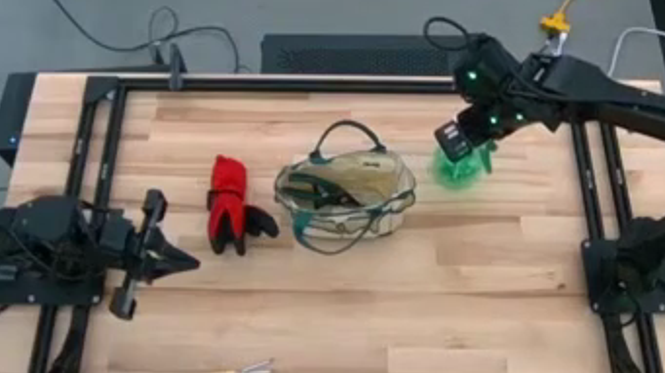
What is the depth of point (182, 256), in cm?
86.4
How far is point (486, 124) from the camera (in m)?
0.901
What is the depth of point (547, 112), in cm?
75.9
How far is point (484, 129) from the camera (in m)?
0.917
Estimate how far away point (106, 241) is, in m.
0.795
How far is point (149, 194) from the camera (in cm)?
87.7
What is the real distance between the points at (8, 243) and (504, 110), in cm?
70.0
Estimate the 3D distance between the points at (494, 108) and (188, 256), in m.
0.475
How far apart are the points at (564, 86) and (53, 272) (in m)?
0.751
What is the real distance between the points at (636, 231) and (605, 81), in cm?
27.8
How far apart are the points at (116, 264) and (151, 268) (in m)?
0.046
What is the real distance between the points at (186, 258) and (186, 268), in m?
0.013
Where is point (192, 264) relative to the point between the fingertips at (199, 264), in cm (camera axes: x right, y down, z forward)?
-0.9, -0.1, -0.7
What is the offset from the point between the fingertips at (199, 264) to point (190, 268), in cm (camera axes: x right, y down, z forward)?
-1.2, 0.4, -0.7
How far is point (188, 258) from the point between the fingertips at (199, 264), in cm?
1.8
